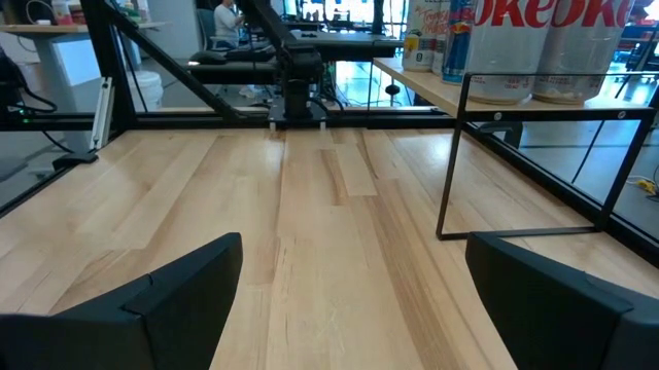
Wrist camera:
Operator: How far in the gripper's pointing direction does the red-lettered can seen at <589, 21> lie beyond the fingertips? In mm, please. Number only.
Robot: 246
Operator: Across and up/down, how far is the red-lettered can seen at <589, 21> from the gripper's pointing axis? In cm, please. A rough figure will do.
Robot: right: 23, up: 9
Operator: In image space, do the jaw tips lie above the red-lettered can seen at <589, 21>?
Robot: no
